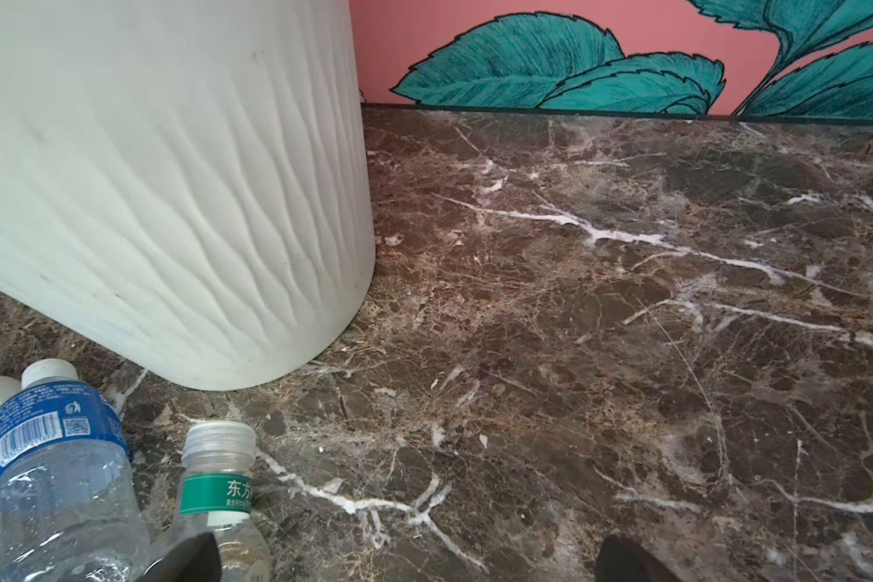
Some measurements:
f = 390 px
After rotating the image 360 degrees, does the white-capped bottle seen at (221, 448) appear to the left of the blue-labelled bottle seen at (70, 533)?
No
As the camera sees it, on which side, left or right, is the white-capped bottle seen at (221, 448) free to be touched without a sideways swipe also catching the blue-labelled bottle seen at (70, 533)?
Right
